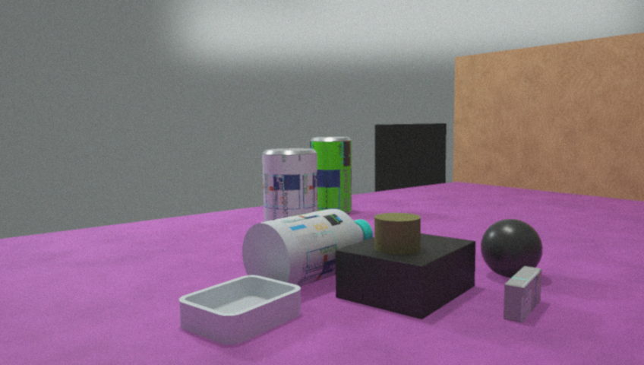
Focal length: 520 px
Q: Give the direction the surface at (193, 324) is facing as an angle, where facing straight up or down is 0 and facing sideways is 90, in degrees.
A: 90
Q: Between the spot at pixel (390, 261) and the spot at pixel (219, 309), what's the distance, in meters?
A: 0.138
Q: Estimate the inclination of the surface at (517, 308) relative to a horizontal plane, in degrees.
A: 90
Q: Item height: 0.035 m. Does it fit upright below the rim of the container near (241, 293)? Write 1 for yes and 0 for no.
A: 0
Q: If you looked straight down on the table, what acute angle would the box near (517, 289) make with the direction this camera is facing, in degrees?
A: 35
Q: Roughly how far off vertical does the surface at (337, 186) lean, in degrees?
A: 0
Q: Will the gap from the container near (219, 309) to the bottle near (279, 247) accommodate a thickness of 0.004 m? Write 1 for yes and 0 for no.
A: 1
